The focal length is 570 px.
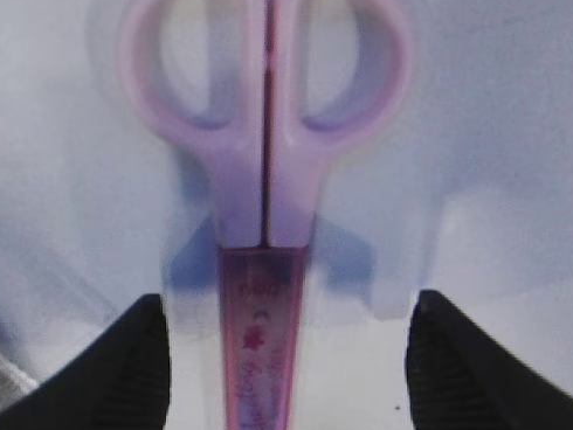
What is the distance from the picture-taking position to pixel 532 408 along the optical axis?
3.02 inches

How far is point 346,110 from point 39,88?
5.8 cm

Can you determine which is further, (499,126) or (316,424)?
(316,424)

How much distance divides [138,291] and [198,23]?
2.32 inches

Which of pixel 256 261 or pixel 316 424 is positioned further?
pixel 316 424

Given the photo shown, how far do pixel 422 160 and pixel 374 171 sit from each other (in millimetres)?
10

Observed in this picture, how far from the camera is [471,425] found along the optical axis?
8.7 centimetres

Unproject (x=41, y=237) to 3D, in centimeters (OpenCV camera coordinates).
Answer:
(-5.0, 0.5, 11.9)

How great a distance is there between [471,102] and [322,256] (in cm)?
4.5

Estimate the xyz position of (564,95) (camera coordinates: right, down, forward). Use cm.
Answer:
(5.5, -2.4, 11.3)

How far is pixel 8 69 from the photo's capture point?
0.10m

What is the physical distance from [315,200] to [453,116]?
1.27 inches

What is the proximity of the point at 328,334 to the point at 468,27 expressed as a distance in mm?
74

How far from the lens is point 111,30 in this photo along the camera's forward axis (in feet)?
0.34

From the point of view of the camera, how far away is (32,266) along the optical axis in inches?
4.81

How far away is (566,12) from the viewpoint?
0.348ft

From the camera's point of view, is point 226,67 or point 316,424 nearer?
point 226,67

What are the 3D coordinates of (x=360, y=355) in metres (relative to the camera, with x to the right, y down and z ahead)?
(0.018, 0.034, 0.139)

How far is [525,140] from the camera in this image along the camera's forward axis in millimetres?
117

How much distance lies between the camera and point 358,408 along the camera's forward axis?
146mm

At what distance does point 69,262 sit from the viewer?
0.12 meters
